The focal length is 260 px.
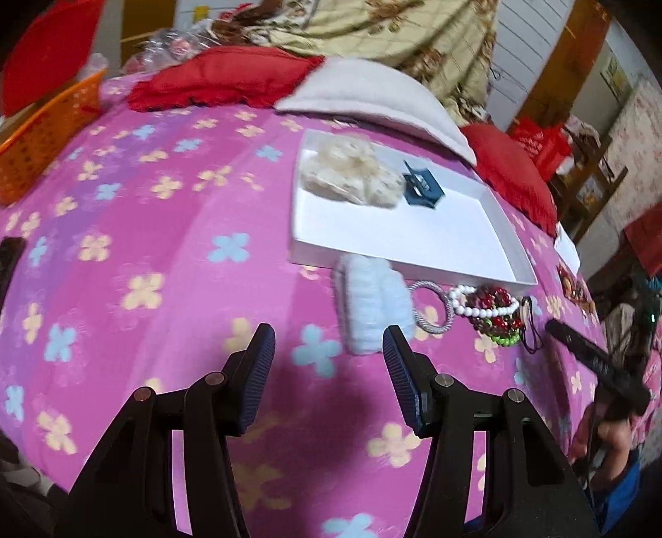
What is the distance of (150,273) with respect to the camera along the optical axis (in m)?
0.182

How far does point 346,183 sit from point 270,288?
141 millimetres

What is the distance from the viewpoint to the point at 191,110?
1.142 feet

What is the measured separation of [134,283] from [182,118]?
1.060 feet

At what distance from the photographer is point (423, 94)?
0.426 meters

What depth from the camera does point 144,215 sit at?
0.693 feet

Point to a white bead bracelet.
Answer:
[484,300]

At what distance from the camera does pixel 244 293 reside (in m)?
0.199

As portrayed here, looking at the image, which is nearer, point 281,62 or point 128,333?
point 128,333

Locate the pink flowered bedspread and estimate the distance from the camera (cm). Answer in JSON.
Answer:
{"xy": [157, 232], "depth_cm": 20.5}

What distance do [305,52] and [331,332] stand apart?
2.748ft

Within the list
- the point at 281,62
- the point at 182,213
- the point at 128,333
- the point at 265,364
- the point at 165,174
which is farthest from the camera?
the point at 281,62

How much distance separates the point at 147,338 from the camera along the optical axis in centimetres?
15.4

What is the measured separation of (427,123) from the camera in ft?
1.366

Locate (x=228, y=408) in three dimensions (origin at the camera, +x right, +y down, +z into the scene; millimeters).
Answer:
(-30, 42, 66)

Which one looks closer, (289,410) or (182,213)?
(289,410)

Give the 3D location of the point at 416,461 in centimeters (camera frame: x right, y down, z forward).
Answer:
(7.0, 15.2, 15.2)

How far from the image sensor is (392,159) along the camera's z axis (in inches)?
13.86

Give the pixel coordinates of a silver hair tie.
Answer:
(430, 306)

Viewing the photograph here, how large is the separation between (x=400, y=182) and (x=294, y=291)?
0.611 feet
